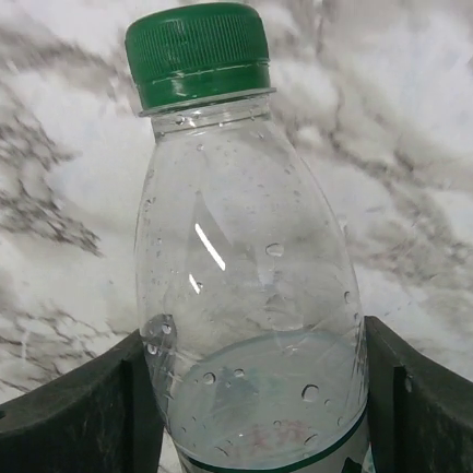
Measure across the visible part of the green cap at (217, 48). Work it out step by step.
Real span ≈ 3.2 cm
Endpoints: (129, 65), (266, 39)
Apparent span = √((266 - 129)² + (65 - 39)²) = 139 px
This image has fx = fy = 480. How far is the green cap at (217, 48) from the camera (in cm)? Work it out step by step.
Distance = focal length × real span / apparent span = 480 × 3.2 / 139 = 11.1 cm
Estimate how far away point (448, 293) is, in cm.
26.2
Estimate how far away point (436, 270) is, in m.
0.261
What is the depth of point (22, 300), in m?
0.280
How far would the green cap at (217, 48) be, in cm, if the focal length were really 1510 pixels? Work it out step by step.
Distance = focal length × real span / apparent span = 1510 × 3.2 / 139 = 34.8 cm
